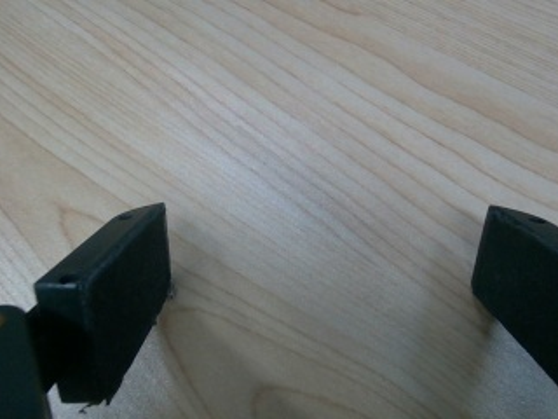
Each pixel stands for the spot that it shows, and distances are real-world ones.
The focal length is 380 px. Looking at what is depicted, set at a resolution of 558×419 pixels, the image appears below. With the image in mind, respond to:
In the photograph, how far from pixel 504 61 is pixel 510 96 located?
1.7cm

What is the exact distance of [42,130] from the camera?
0.414ft

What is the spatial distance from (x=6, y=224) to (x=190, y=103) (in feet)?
0.220

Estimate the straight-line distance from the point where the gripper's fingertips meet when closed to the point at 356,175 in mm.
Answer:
22

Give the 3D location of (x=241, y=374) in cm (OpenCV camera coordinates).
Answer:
(-0.9, 4.0, 9.2)

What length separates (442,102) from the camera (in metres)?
0.129

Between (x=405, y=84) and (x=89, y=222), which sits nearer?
(x=89, y=222)

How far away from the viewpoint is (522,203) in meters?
0.111

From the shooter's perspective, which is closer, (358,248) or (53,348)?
(53,348)

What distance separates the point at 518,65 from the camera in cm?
13.6

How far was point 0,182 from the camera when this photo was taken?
0.117 m

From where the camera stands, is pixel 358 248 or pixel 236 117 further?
pixel 236 117

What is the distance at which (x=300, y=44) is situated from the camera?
0.469 ft

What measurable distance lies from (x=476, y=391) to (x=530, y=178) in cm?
6.6

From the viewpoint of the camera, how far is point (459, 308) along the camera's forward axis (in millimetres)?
98

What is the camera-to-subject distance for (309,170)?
11.7 centimetres

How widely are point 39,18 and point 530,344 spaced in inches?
7.69

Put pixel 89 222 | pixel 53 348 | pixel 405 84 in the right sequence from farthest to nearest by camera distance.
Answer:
pixel 405 84 > pixel 89 222 > pixel 53 348

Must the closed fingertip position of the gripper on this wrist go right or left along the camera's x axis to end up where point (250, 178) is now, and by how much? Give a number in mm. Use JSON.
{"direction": "left", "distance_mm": 19}

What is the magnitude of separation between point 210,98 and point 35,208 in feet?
0.211

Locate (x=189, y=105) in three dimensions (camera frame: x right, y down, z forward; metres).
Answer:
(-0.031, -0.036, 0.130)

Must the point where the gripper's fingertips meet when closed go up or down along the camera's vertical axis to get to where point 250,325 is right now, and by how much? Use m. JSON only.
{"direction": "down", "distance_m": 0.023}

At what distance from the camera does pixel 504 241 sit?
78mm

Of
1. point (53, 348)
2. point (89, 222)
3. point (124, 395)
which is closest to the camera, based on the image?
point (53, 348)

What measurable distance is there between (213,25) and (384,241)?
10.7 centimetres

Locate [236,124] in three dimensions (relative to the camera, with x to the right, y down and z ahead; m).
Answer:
(-0.014, -0.028, 0.126)

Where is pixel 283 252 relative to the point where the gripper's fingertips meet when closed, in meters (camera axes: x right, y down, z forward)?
(-0.009, 0.005, -0.007)
